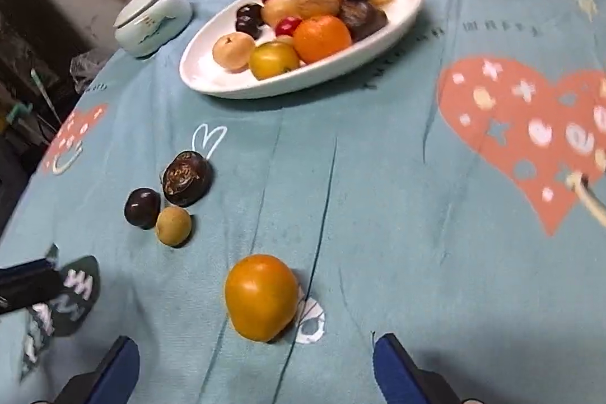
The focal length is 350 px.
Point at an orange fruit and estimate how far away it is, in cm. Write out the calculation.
Position in the image: (261, 298)
Edge pixels: (250, 340), (271, 255)
Span in pixels = sqrt((271 - 250)^2 + (340 - 255)^2) = 88 px
Actual span ≈ 4.3 cm
Depth = focal length * actual span / span in pixels = 350 * 4.3 / 88 = 17.1 cm
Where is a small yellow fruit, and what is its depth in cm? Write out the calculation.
Position in the image: (173, 227)
Edge pixels: (166, 245), (181, 208)
Span in pixels = sqrt((181 - 166)^2 + (245 - 208)^2) = 40 px
Actual span ≈ 2.8 cm
Depth = focal length * actual span / span in pixels = 350 * 2.8 / 40 = 24.5 cm
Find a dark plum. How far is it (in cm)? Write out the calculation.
Position in the image: (143, 208)
Edge pixels: (136, 226), (149, 188)
Span in pixels = sqrt((149 - 136)^2 + (226 - 188)^2) = 40 px
Actual span ≈ 3.2 cm
Depth = focal length * actual span / span in pixels = 350 * 3.2 / 40 = 28.0 cm
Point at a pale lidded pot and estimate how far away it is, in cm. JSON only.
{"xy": [149, 22], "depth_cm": 42.7}
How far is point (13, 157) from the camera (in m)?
1.663
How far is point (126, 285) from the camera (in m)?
0.251
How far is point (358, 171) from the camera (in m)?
0.196
